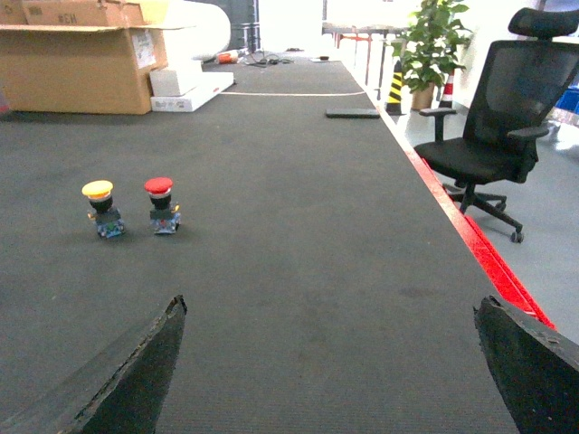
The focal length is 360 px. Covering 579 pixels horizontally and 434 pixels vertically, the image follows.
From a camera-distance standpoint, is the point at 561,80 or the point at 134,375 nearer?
the point at 134,375

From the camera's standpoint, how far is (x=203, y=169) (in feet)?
2.554

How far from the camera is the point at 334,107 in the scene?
1.264 metres

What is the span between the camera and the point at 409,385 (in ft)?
1.080

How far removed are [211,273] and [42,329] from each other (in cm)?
18.6

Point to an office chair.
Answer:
(502,127)

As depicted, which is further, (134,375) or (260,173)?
(260,173)

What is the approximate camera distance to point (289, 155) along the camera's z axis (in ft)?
2.785

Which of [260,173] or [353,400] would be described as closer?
[353,400]

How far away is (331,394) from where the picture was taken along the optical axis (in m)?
0.322

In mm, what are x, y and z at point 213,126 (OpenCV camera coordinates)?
(-237, -289, 1056)

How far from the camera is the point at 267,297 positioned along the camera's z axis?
426mm

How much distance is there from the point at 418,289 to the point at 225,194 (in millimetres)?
383

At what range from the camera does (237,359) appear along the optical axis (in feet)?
1.153

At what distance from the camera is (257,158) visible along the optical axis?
836 millimetres

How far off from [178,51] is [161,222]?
1007 millimetres

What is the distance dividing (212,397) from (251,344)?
6.4 centimetres

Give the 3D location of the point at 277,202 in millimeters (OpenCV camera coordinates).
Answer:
(-32, -39, 642)
